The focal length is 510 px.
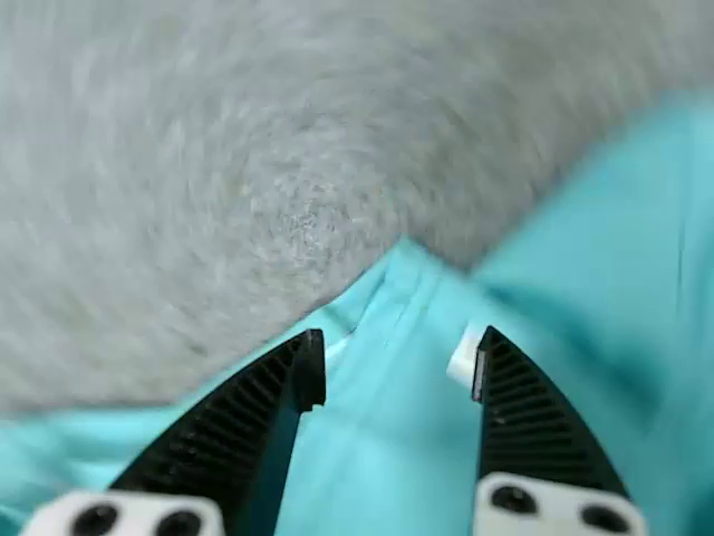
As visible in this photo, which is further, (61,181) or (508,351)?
(61,181)

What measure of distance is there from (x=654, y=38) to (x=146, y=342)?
208 mm

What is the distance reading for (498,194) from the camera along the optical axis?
180 mm

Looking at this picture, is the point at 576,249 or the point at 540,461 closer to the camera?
the point at 540,461

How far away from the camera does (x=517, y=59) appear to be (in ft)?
0.577

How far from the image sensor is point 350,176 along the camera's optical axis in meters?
0.181

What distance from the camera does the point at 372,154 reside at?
18.1 cm

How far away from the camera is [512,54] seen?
0.577ft

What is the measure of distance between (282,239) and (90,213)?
7.1cm

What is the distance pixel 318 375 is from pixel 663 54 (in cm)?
15.9

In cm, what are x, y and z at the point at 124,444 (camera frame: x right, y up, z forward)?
(-8.4, -7.0, 19.5)

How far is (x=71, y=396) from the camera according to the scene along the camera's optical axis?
0.625ft

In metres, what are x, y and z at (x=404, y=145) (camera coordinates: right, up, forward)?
(0.021, 0.041, 0.180)

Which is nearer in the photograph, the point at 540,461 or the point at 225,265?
the point at 540,461

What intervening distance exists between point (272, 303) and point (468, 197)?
0.080 metres

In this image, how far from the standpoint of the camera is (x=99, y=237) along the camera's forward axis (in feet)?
0.613

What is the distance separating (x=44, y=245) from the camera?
188 millimetres
